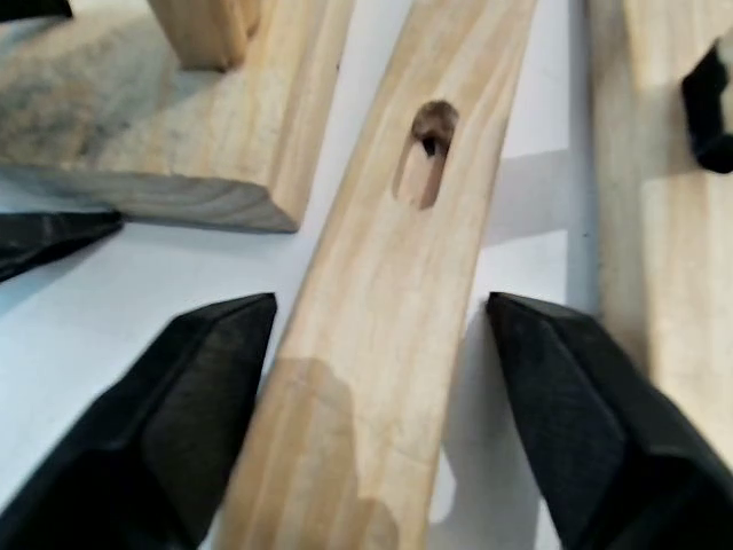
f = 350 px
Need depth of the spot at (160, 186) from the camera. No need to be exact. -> Approx. 10 cm.
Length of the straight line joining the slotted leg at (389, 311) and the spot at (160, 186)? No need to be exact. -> Approx. 7 cm.
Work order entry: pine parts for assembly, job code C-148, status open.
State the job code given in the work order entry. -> C-148
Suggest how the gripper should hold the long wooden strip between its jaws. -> Across its narrow width, by both edges
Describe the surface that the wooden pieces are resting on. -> A plain white surface
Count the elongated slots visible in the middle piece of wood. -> One
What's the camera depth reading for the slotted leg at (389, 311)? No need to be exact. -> Approx. 8 cm.
